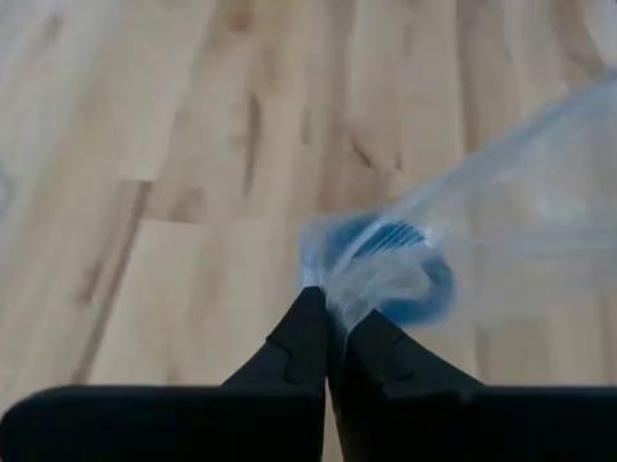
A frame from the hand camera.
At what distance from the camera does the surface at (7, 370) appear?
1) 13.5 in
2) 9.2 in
2) 9.2 in
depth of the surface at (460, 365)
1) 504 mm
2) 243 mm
2) 243 mm
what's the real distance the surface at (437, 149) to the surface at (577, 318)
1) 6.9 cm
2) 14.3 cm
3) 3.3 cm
2) 14.3 cm
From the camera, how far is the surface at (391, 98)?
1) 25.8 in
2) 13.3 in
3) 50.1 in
2) 13.3 in
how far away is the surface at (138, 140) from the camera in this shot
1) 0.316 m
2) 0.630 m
1) 0.316 m
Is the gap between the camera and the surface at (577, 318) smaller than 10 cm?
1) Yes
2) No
2) No
